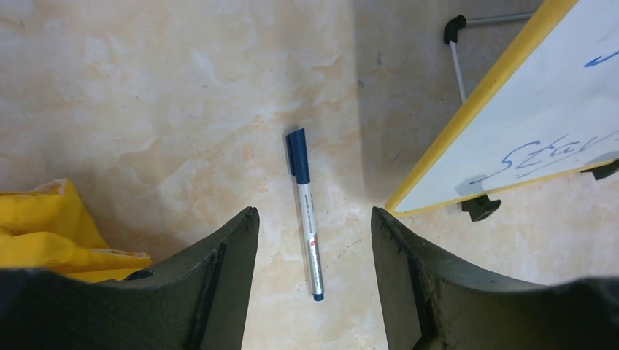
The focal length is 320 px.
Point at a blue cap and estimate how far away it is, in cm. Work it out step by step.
Location: (295, 138)
Endpoints: (294, 131), (301, 183)
Apparent span = √((301 − 294)² + (183 − 131)²) = 52 px
Physical span ≈ 4.0 cm
Depth = focal length × physical span ÷ apparent span = 320 × 4.0 ÷ 52 = 24.6 cm
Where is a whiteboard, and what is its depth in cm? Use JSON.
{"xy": [540, 133], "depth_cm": 17.7}
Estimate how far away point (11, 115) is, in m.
0.196
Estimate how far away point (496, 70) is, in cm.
11.3
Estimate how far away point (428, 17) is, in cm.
26.0
